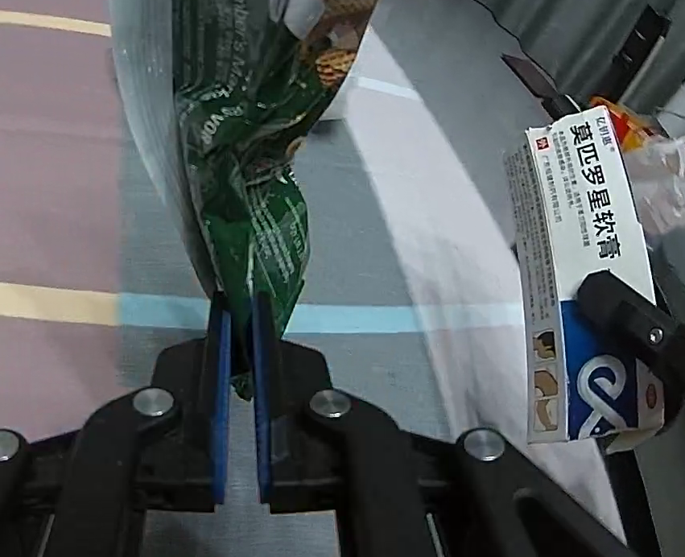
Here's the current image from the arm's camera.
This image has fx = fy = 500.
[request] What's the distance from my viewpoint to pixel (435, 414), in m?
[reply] Pixel (435, 414) sits 0.239 m from the camera.
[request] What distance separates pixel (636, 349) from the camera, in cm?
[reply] From the viewpoint of this photo, pixel (636, 349) is 15.5 cm away.
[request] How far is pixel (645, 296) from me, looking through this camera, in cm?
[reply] From the lens, pixel (645, 296) is about 16.3 cm away.
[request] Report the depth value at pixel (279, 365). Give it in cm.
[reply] Relative to the camera, pixel (279, 365) sits at a depth of 9.3 cm.
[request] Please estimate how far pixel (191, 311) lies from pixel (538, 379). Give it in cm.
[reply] The 3D distance between pixel (191, 311) and pixel (538, 379) comes to 14.7 cm.
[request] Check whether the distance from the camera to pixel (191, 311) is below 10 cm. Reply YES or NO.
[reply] NO
